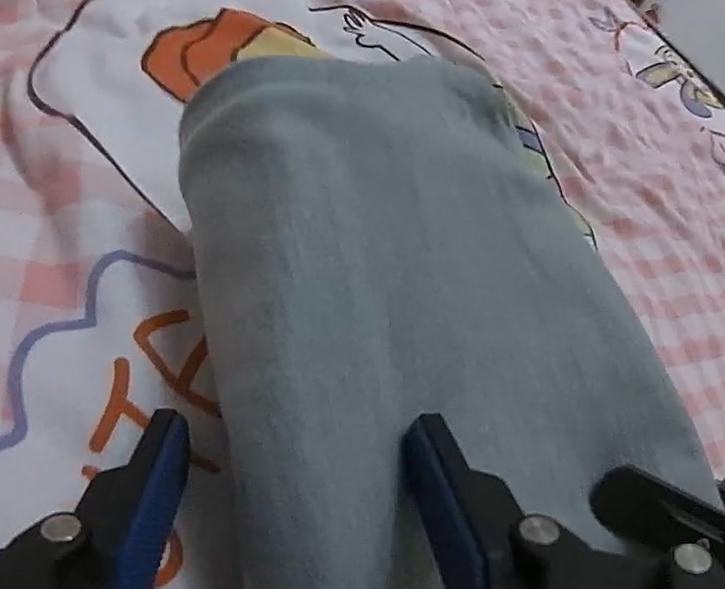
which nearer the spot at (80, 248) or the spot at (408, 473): spot at (408, 473)
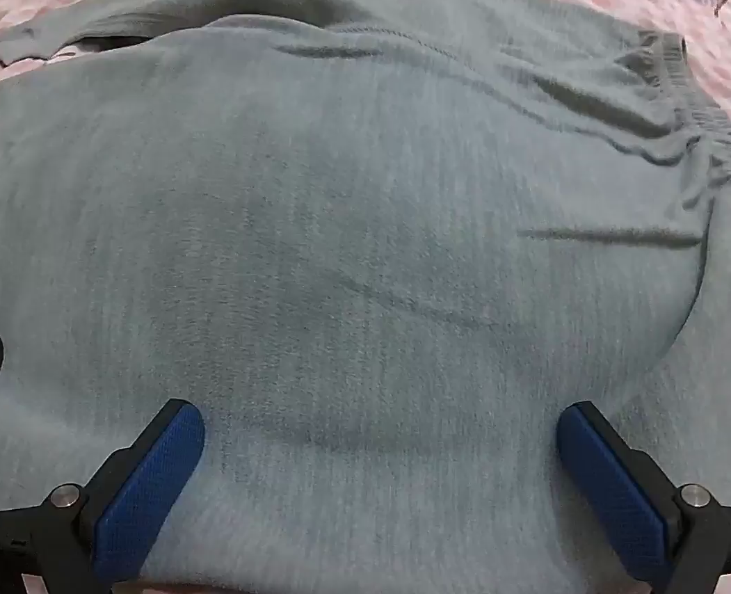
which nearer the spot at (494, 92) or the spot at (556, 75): spot at (494, 92)
